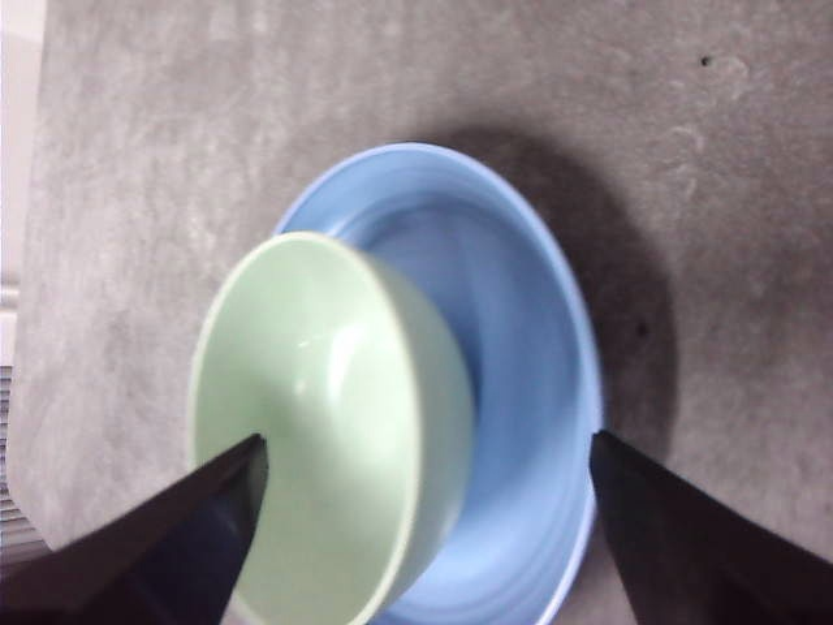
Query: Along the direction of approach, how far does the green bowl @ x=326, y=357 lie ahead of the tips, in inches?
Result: 5in
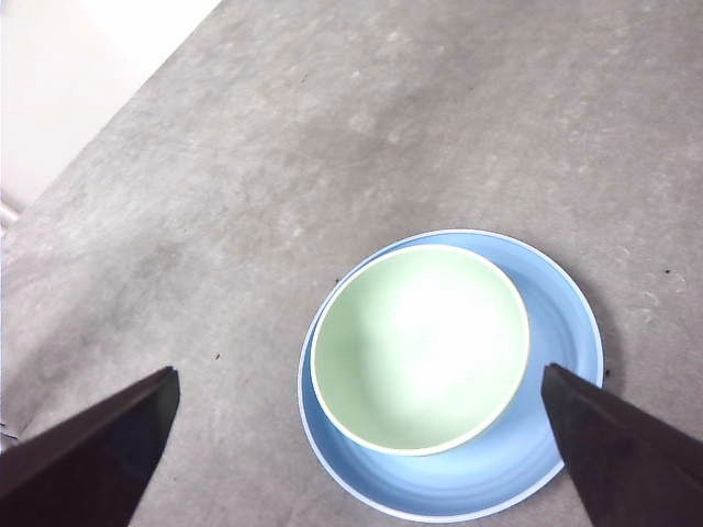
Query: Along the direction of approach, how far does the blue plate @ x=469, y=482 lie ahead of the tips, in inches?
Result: 5in
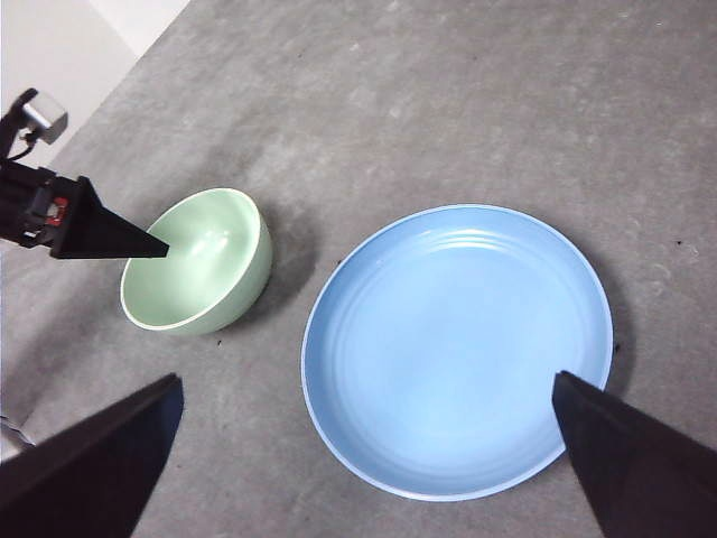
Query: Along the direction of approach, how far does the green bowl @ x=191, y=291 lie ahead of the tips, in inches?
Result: 13in
